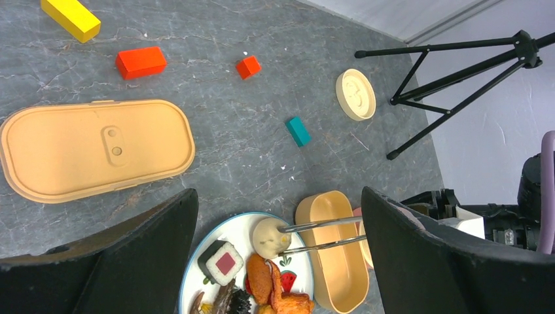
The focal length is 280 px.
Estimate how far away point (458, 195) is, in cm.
84.2
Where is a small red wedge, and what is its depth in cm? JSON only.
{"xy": [288, 280], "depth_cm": 42.5}
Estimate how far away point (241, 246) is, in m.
0.39
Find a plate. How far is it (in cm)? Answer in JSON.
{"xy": [240, 226], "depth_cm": 38.9}
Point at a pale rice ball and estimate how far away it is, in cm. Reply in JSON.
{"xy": [267, 237], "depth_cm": 37.5}
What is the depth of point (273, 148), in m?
0.47
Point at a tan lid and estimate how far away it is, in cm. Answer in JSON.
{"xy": [98, 147], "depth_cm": 31.0}
